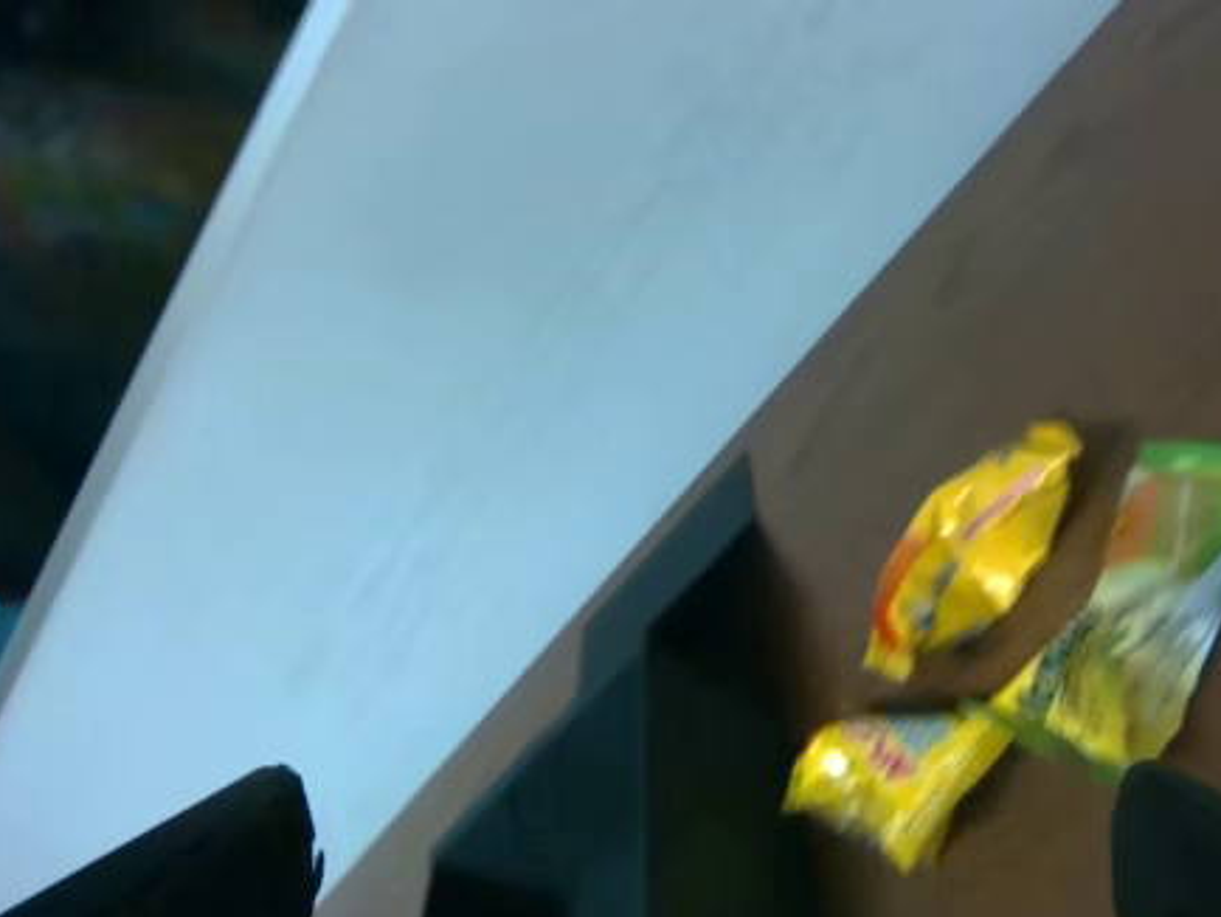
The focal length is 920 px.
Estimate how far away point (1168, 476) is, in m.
0.288
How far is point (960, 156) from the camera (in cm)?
59.6
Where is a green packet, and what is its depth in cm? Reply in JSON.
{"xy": [1090, 704], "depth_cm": 25.7}
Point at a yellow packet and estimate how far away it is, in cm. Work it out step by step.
Position in the image: (972, 549)
Edges: (884, 675), (1058, 422)
Apparent size = √((1058 - 884)² + (675 - 422)²) = 307 px
Physical size ≈ 11.4 cm
Depth = focal length · physical size / apparent size = 920 · 11.4 / 307 = 34.2 cm
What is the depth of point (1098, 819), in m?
0.270
